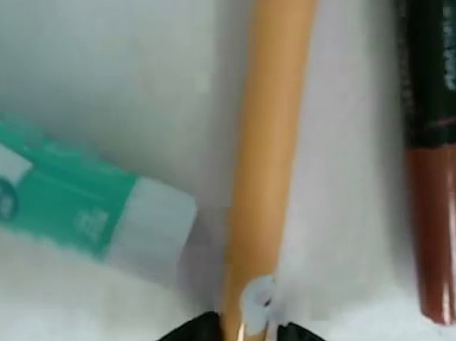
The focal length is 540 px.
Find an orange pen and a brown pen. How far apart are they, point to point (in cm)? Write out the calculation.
Orange pen: at (270, 138), depth ≈ 11.9 cm
Brown pen: at (437, 138), depth ≈ 12.0 cm
Difference across the image ≈ 3.7 cm
Depth difference = 12.0 − 11.9 = 0.1 cm
Straight-line distance = √(difference across the image² + depth difference²) = √(3.7² + 0.1²) = 3.7 cm
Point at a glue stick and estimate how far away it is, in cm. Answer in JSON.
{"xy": [26, 185], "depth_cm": 10.7}
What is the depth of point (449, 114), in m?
0.12
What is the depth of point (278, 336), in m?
0.13
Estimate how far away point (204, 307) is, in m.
0.14
